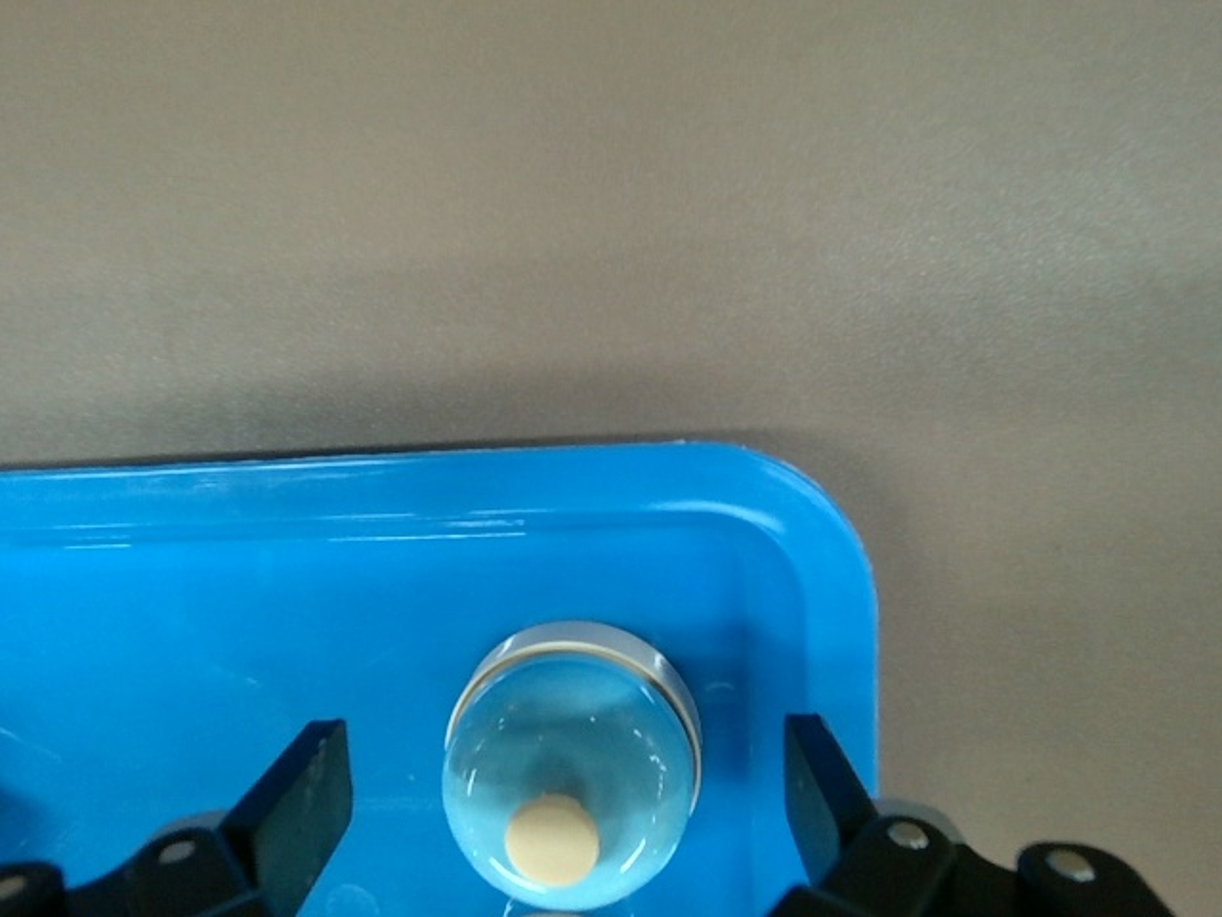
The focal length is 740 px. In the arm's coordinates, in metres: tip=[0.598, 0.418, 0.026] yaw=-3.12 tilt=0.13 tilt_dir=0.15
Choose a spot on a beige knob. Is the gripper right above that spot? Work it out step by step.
Beige knob: at (554, 831)
Spot straight below the gripper: (566, 730)
Error right in the picture ~ 0.002 m
Error up in the picture ~ -0.010 m
Picture right, in the arm's axes = (cos(yaw), sin(yaw)) = (cos(-3.12), sin(-3.12)) = (-1.000, -0.022)
Picture up, in the arm's axes = (-sin(yaw), cos(yaw)) = (0.022, -1.000)
Move = error right * picture right + error up * picture up = 0.002 * (-1.000, -0.022) + (-0.010) * (0.022, -1.000) = (-0.002, 0.010) m
Target = tip + move = (0.598, 0.418) + (-0.002, 0.010) = (0.596, 0.428) m
Distance to move = sqrt((-0.002)**2 + 0.010**2) = 0.010 m
Lined up (within 0.02 m)? 0.010 < 0.02, so yes
